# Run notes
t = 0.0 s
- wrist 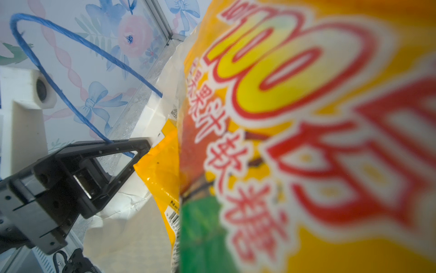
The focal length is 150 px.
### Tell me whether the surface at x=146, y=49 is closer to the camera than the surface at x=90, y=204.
no

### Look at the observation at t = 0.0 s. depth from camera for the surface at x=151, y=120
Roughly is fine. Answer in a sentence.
The depth is 182 mm.

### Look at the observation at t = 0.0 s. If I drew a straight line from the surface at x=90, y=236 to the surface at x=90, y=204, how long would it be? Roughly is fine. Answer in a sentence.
My estimate is 38 mm.

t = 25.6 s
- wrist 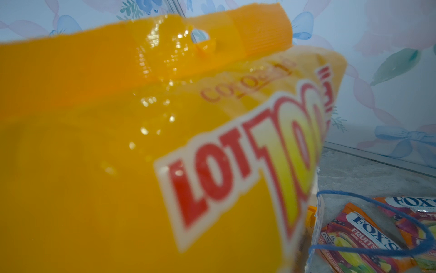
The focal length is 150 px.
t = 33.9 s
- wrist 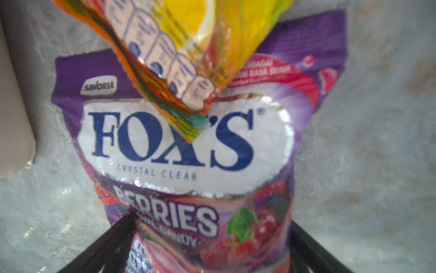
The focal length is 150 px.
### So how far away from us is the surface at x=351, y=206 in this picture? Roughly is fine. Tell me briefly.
83 mm from the camera.

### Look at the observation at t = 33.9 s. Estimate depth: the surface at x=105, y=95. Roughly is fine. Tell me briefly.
About 71 mm from the camera.

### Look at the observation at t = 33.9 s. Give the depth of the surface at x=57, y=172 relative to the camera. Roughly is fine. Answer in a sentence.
I'd say 125 mm.

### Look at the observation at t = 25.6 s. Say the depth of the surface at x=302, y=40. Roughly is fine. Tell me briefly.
Depth: 415 mm.

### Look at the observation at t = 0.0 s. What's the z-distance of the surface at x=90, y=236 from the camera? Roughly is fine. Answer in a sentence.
I'd estimate 161 mm.

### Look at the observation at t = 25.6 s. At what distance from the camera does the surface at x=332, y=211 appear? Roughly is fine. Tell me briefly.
Approximately 422 mm.

